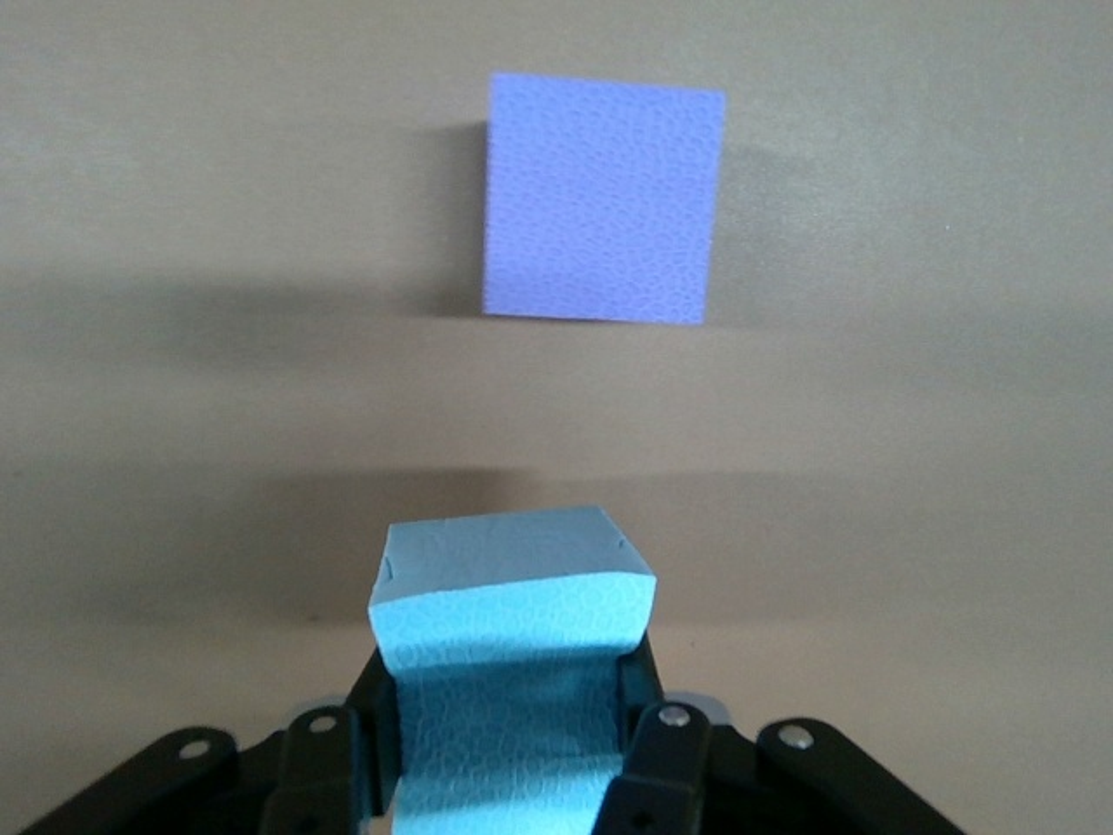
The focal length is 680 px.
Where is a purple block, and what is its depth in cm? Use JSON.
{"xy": [600, 166], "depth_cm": 16.3}
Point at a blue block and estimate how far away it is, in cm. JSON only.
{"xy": [505, 613], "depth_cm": 13.6}
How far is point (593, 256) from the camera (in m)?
0.168
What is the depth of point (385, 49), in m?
0.204
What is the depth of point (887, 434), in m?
0.248
